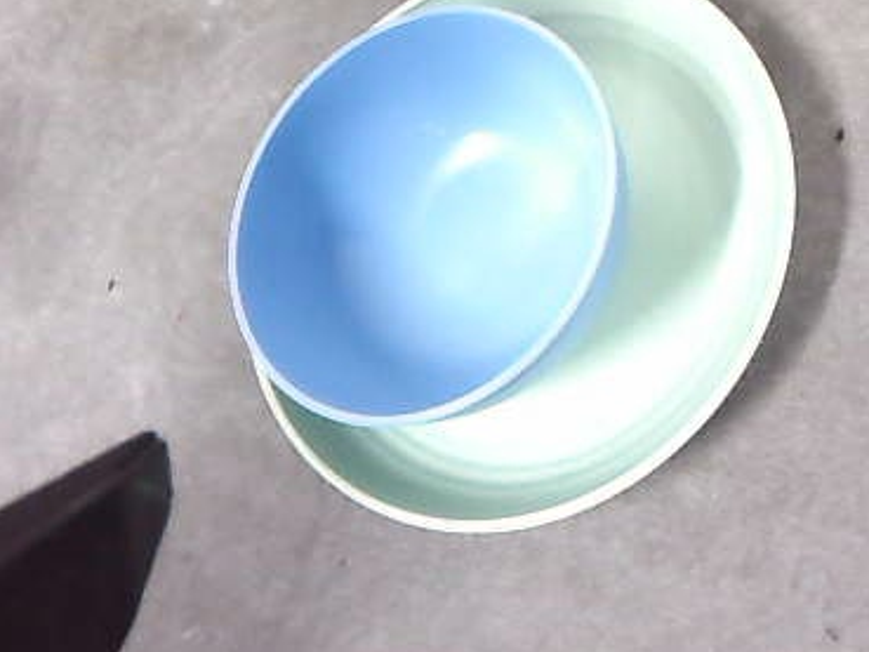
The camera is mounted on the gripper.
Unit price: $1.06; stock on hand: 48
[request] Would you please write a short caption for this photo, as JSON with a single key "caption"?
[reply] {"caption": "A blue bowl sitting in a pale green dish on a grey surface"}
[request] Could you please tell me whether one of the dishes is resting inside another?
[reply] Yes, it is.
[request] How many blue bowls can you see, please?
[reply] There is one blue bowl.
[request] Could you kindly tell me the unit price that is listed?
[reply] The listed unit price is $1.06.
[request] How far left or right should I steer the arm to line up with the plate at (693, 215), in cm?
[reply] right 4.4cm
[request] Distance from the jaw tips to the plate at (693, 215) along the approach axis, in cm?
[reply] 22.3cm
